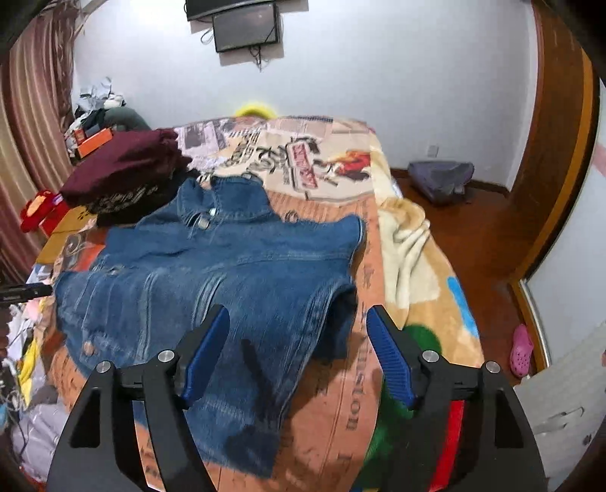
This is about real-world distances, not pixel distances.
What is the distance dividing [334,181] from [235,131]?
43.8 centimetres

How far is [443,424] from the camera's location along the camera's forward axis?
0.041 meters

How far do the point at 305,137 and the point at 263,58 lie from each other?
3.088 feet

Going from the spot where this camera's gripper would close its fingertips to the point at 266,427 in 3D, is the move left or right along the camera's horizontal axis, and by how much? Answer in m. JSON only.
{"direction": "left", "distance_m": 0.021}

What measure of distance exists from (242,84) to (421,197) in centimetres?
137.5

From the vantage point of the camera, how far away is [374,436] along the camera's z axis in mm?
132

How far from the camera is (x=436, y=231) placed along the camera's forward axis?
1.114 meters

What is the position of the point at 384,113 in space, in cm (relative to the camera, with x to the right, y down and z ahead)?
(57.8, -89.0, 123.4)

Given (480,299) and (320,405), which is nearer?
(320,405)

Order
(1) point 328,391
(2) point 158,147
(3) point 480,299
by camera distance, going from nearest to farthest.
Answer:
(1) point 328,391 < (2) point 158,147 < (3) point 480,299

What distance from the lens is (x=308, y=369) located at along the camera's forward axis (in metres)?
0.167

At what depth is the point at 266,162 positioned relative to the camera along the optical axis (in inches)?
22.79

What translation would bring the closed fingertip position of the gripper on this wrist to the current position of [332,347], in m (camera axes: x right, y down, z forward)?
(0.028, 0.038, 0.040)

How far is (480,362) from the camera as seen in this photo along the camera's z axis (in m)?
0.178

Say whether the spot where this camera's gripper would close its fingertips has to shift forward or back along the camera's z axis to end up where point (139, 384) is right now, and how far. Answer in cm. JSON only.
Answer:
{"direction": "back", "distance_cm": 7.0}

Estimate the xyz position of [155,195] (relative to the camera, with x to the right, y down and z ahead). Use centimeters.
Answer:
(-29.8, -12.0, 42.3)

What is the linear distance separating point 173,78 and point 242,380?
5.961 feet

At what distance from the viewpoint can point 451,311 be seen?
8.98 inches

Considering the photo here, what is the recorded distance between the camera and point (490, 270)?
35.12 inches

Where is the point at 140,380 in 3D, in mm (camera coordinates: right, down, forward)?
(-55, 46, 60)

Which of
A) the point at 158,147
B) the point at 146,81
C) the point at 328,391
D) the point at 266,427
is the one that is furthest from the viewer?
the point at 146,81

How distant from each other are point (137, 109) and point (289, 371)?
2.062 metres

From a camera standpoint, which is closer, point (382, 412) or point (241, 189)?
point (382, 412)

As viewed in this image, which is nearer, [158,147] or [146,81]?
[158,147]

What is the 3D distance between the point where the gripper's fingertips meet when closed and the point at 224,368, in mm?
69

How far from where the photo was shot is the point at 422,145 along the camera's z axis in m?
1.333

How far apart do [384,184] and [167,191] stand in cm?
51.3
